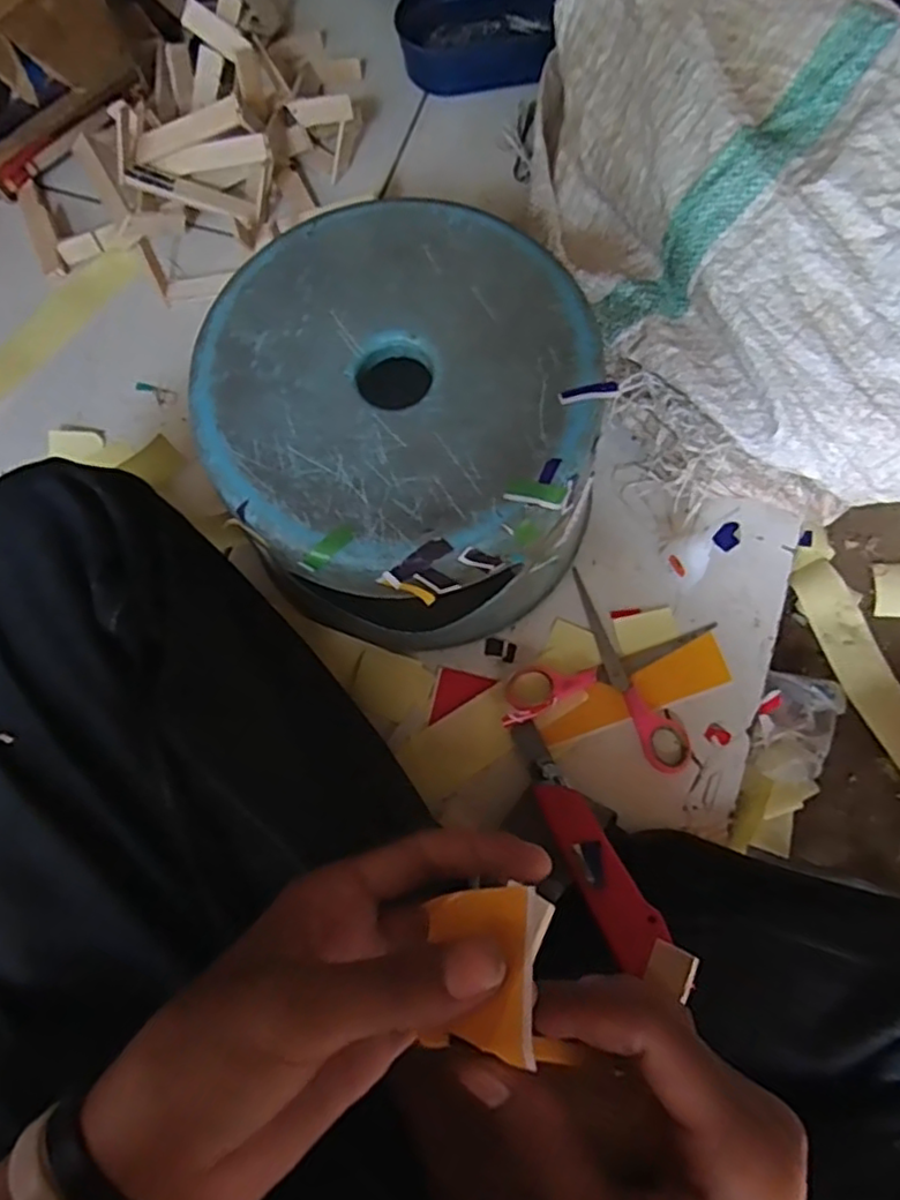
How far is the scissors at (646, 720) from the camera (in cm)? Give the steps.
Edge pixels: (572, 575), (692, 754)
True span across the view ≈ 15.1 cm
Apparent span = √((692 - 572)² + (754 - 575)²) = 216 px
Focal length ≈ 720 px
Distance from the camera = focal length · true span / apparent span = 720 · 15.1 / 216 = 50.3 cm
